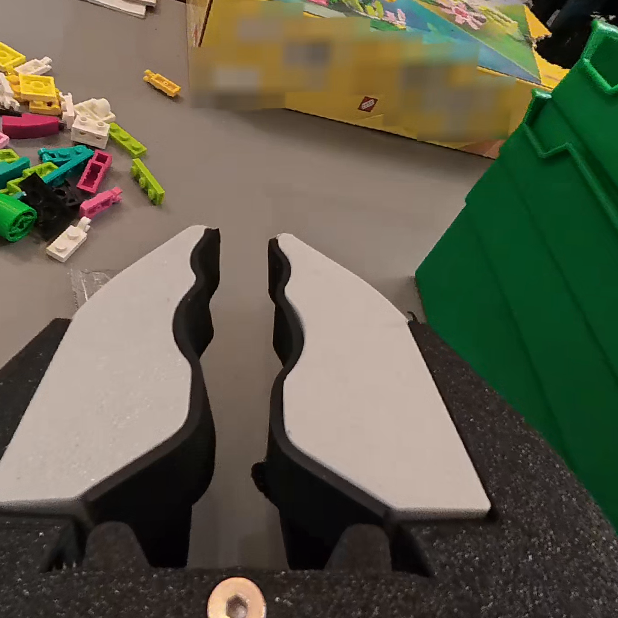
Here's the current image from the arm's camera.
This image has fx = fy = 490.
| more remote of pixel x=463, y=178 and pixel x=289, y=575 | pixel x=463, y=178 |
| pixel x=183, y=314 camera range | 93 millimeters |
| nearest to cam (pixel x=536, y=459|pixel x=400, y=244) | pixel x=536, y=459 |
